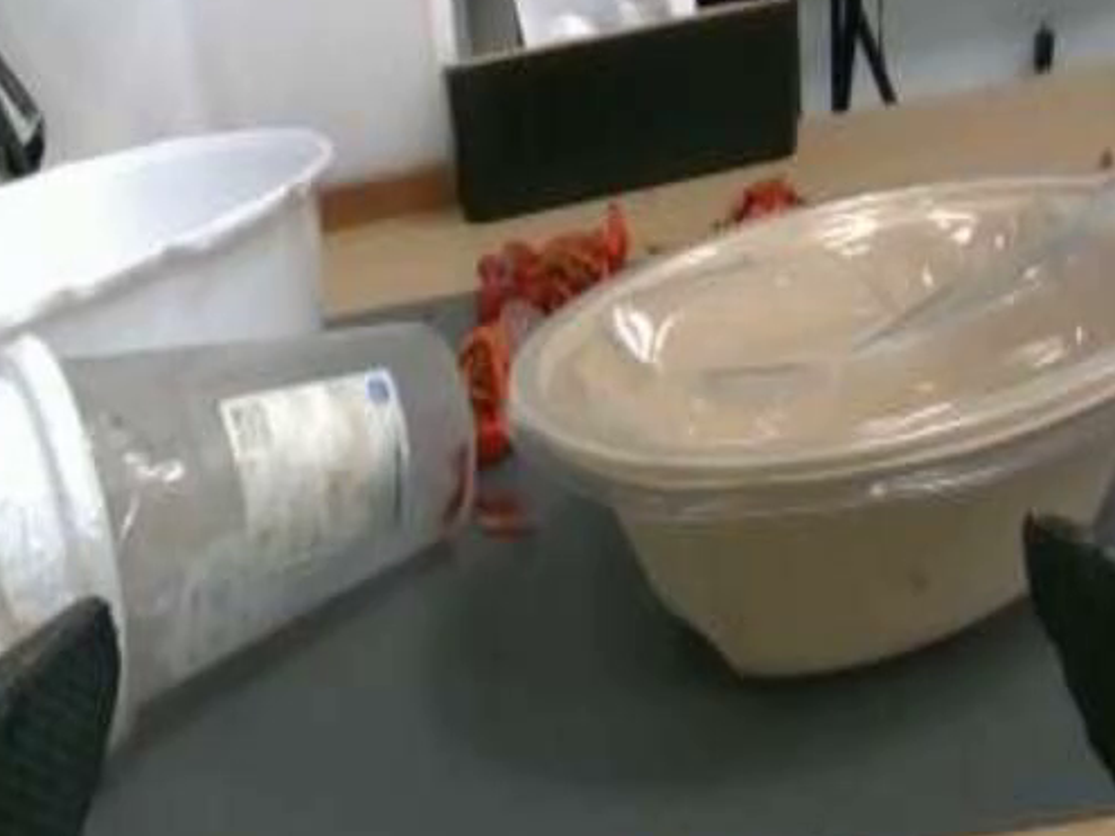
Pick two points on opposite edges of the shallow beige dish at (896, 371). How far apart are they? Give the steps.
Real span ≈ 12.7 cm
Endpoints: (838, 206), (983, 613)
Span in the image = √((983 - 838)² + (613 - 206)²) = 432 px
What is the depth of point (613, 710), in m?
0.302
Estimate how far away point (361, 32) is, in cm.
77.1
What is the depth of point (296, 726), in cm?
31.8
